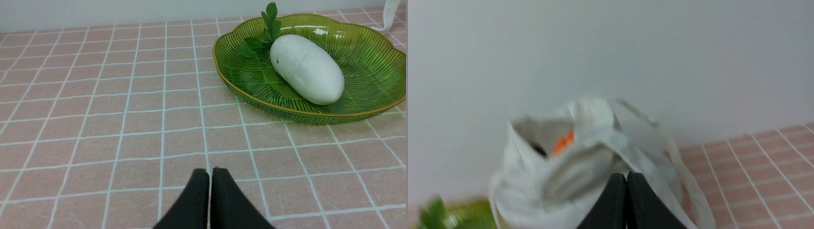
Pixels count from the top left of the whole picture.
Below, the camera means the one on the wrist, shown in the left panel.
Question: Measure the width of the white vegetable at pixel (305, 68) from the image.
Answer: Approximately 2.3 inches

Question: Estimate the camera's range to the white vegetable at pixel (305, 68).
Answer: Approximately 13.6 inches

